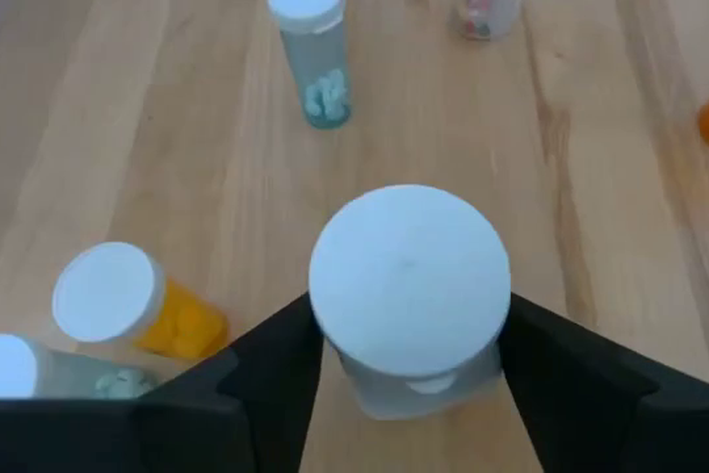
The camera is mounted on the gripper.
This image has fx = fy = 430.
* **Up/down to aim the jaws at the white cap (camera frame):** up
